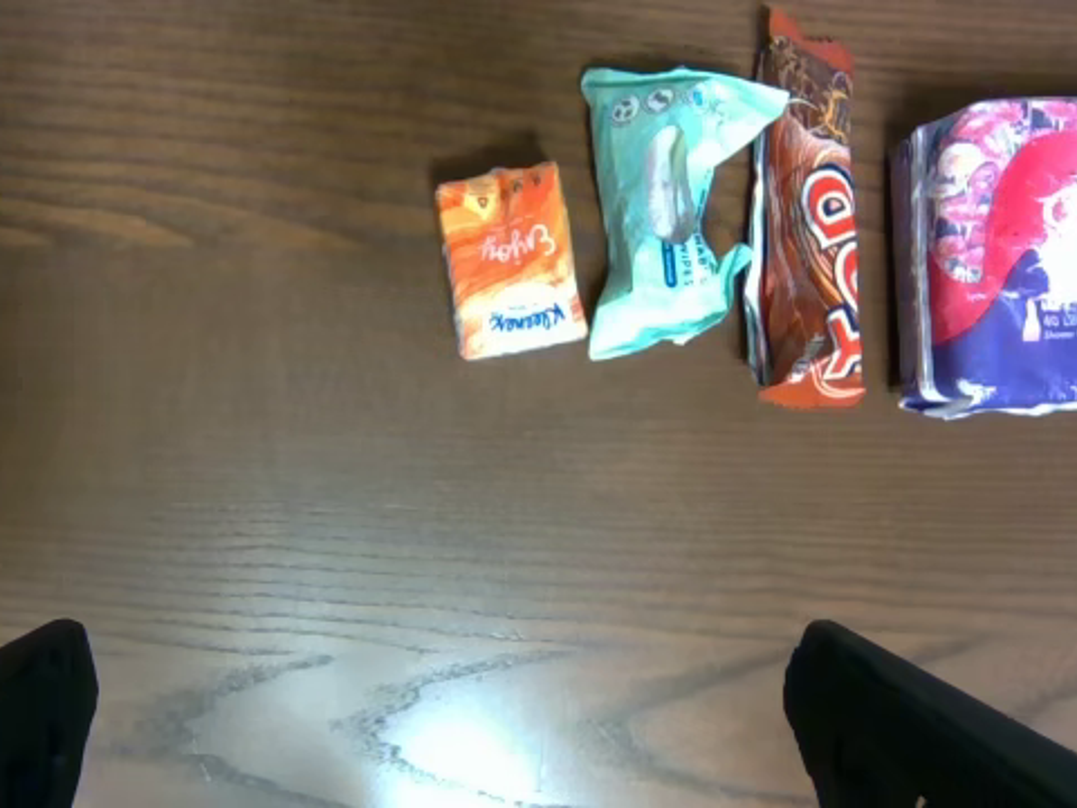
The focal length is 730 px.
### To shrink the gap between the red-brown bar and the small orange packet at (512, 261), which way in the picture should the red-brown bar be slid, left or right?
left

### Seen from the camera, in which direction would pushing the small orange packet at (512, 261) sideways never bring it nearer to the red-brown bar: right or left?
left

